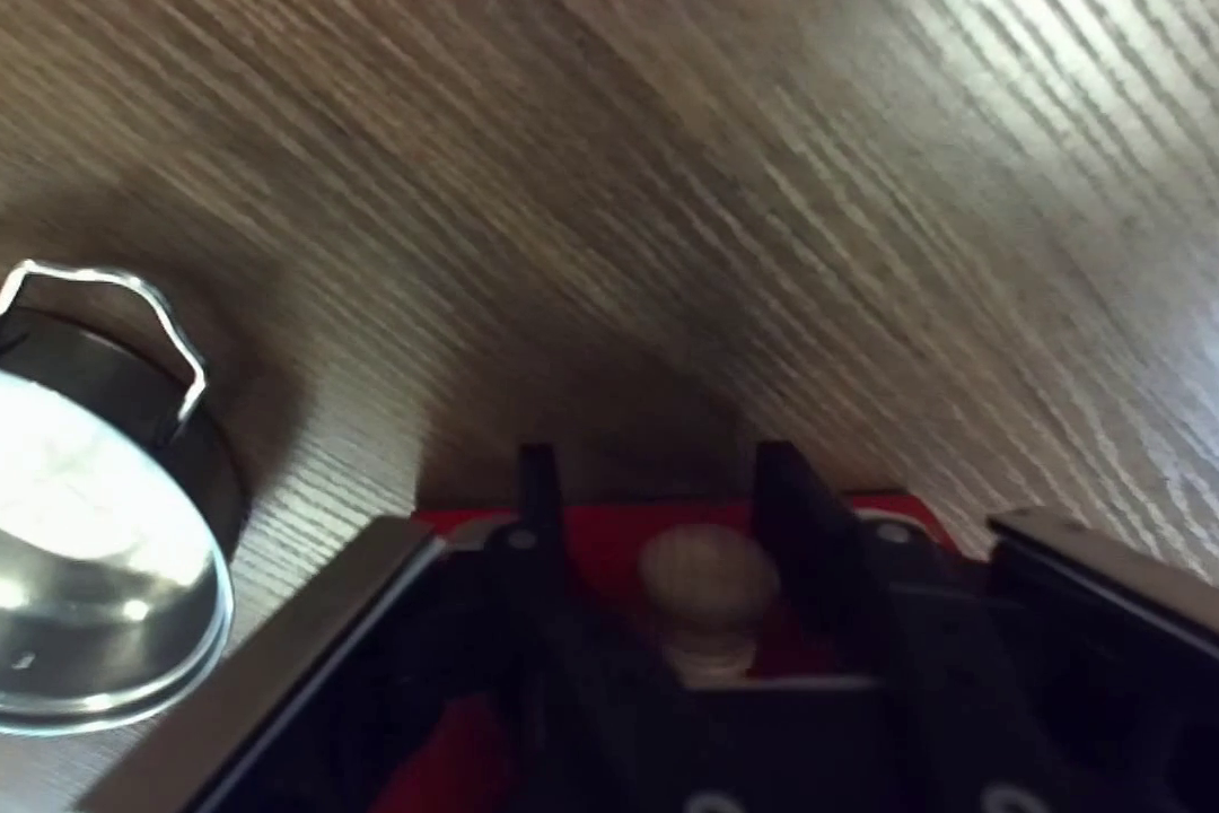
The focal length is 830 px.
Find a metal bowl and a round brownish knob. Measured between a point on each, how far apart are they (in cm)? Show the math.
Metal bowl: at (28, 506), depth ≈ 19.6 cm
Round brownish knob: at (706, 568), depth ≈ 14.6 cm
Gap in the image plane ≈ 15.0 cm
Depth gap = 19.6 − 14.6 = 5.0 cm
Straight-line distance = √(gap in the image plane² + depth gap²) = √(15.0² + 5.0²) = 15.8 cm
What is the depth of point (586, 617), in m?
0.100
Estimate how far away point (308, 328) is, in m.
0.173
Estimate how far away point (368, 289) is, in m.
0.168
